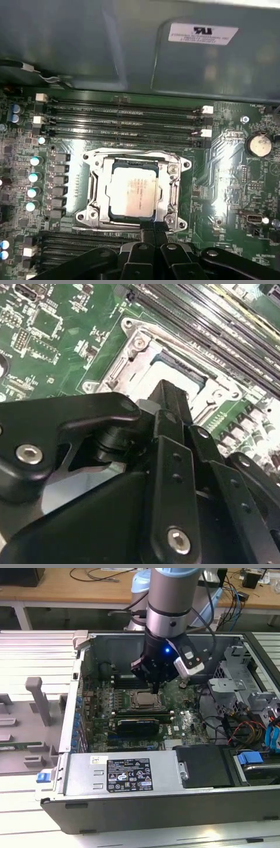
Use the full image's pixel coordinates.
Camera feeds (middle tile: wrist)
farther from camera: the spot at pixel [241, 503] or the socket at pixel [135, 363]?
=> Probably the socket at pixel [135, 363].
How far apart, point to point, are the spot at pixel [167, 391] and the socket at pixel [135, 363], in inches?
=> About 2.5 in.
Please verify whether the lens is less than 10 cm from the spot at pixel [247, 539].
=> yes
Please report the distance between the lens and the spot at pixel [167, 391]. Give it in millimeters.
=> 148 mm from the camera.
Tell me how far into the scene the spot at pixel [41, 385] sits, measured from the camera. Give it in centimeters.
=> Its depth is about 22.3 cm.
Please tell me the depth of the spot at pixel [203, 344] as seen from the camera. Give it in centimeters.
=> 19.6 cm, roughly.
